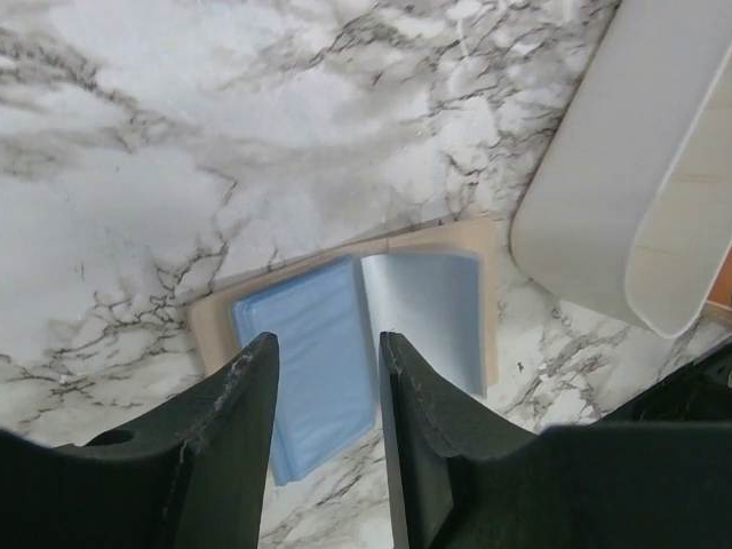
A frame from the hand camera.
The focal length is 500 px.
the holder near (211, 326) depth	0.21 m
depth reading for point (15, 116)	0.16 m
farther from viewpoint point (16, 56) vs point (318, 518)	point (318, 518)
point (198, 29) distance from lens	0.18 m
3D distance between the holder near (211, 326) and point (15, 116)	0.10 m
point (23, 102) camera range	0.16 m
